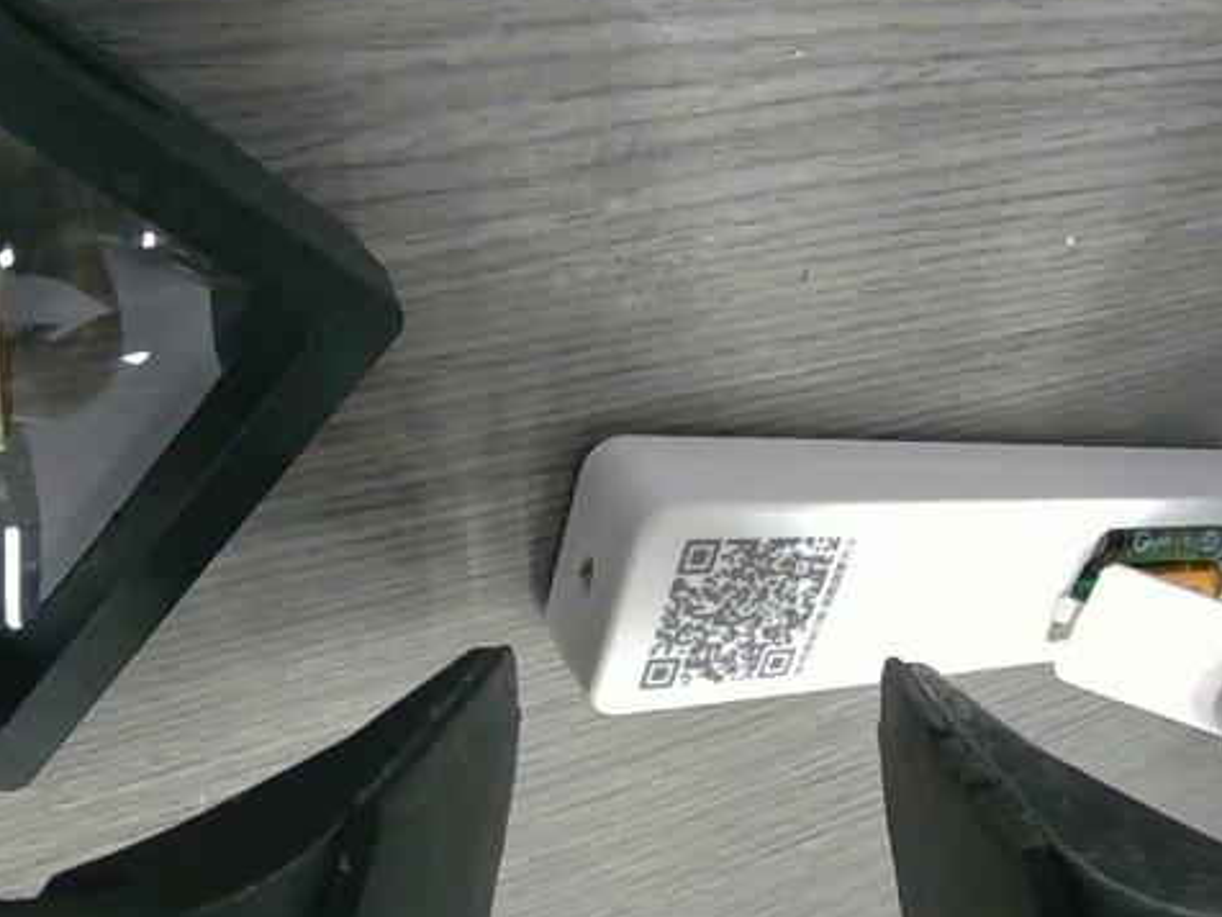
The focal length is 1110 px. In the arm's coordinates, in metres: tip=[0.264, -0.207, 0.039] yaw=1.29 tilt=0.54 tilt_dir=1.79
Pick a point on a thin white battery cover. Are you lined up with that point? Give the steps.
Thin white battery cover: at (1192, 648)
Where the gripper would land: (677, 658)
Gap right in the image: about 0.088 m
Gap up in the image: about -0.020 m
Image right, in the arm's axes = (cos(yaw), sin(yaw)) = (cos(1.29), sin(1.29)) = (0.277, 0.961)
Image up, in the arm's axes = (-sin(yaw), cos(yaw)) = (-0.961, 0.277)
Move = gap right * image right + gap up * image up = 0.088 * (0.277, 0.961) + (-0.020) * (-0.961, 0.277) = (0.044, 0.079) m
Target = tip + move = (0.264, -0.207) + (0.044, 0.079) = (0.308, -0.128) m
Length of the move = sqrt(0.044^2 + 0.079^2) = 0.090 m
Lined up (within 0.02 m)? 0.090 >= 0.02, so no
